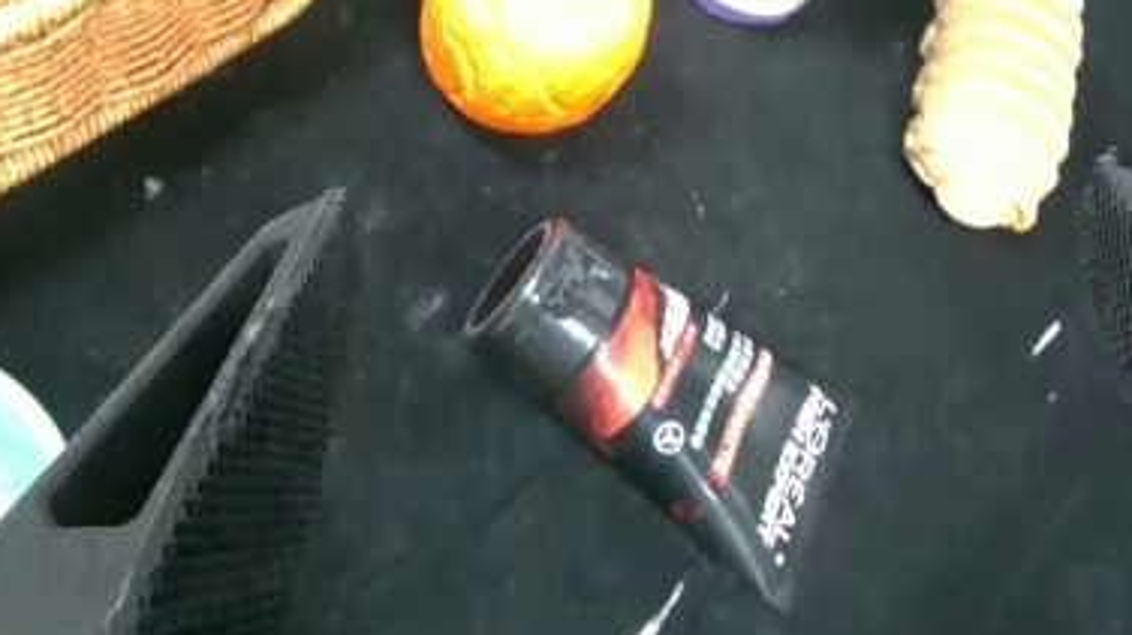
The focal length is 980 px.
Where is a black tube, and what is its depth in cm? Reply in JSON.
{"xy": [696, 410], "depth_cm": 28.6}
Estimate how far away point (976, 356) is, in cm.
36.5
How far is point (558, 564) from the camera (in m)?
0.284
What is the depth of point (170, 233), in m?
0.287
